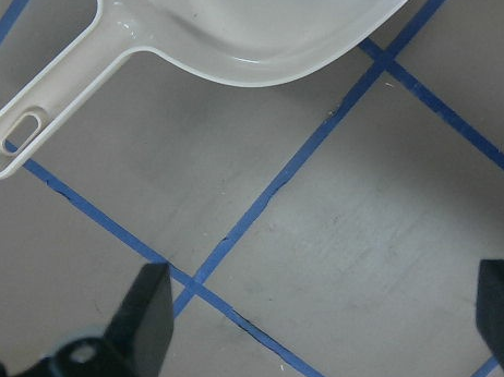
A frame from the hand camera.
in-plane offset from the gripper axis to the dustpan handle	left 0.15 m, up 0.05 m
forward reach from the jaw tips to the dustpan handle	0.17 m
